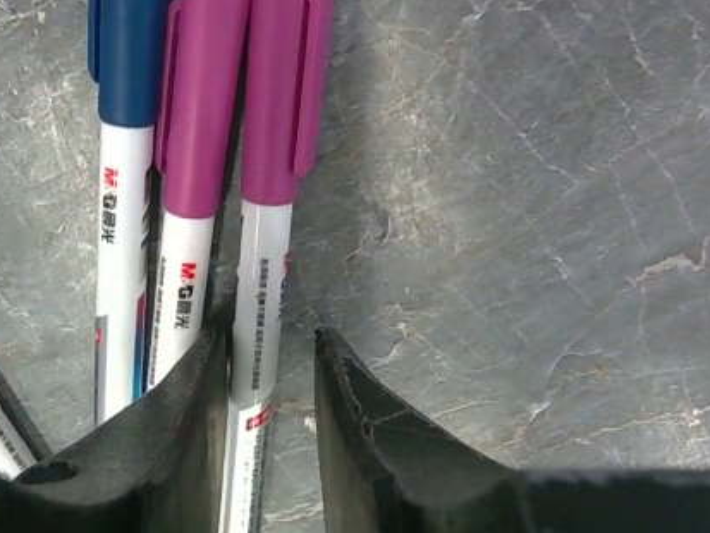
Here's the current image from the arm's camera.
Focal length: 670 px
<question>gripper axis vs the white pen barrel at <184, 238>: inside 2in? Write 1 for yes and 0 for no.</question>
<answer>1</answer>
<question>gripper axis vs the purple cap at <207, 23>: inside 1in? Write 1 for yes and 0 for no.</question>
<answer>0</answer>
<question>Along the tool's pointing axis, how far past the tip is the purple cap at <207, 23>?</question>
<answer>Roughly 2.4cm ahead of the tips.</answer>
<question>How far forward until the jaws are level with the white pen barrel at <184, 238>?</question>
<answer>Around 0.7cm to go.</answer>
